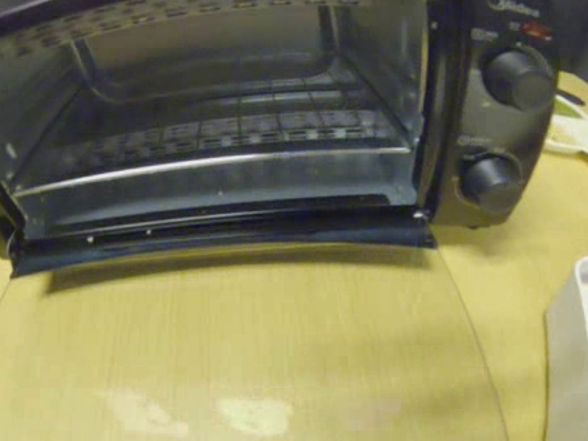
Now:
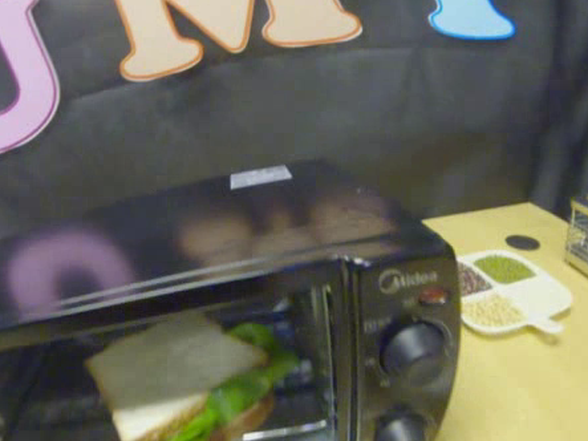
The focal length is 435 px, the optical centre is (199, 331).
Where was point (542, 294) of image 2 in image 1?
out of view
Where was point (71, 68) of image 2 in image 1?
out of view
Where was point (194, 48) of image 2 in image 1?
out of view
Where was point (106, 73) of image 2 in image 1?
out of view
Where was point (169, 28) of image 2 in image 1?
out of view
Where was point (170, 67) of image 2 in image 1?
out of view
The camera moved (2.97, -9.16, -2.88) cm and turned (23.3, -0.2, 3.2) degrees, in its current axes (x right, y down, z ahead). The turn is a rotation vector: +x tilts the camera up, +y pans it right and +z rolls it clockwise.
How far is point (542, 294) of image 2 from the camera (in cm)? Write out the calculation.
Same point in image 1: out of view, so can't triangulate
Estimated depth ≈ 38.6 cm
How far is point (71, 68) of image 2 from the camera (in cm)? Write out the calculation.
Same point in image 1: out of view, so can't triangulate
Estimated depth ≈ 51.0 cm
